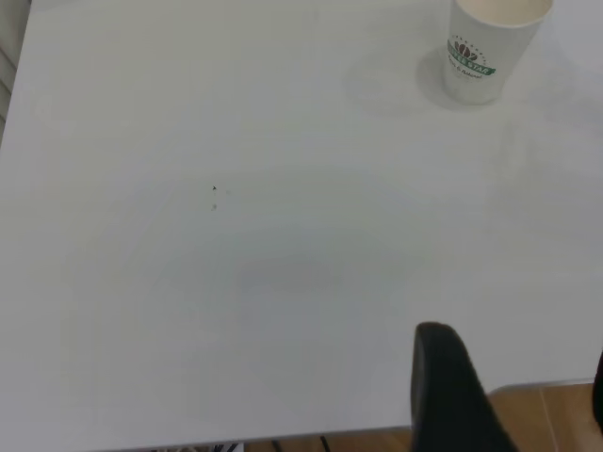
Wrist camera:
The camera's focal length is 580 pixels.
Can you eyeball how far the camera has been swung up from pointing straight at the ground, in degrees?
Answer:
roughly 26°
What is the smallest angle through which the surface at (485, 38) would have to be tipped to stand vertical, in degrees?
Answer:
roughly 9°
